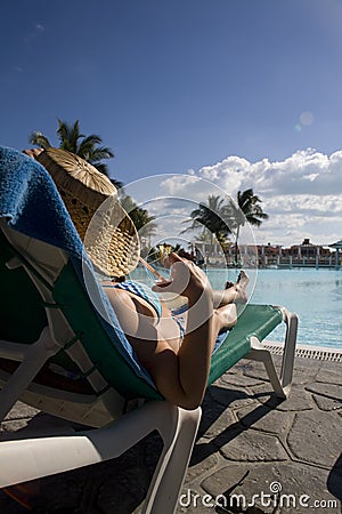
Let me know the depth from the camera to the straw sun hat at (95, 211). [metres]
1.391

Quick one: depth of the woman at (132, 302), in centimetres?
149.8

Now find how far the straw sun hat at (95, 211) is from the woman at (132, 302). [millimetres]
271

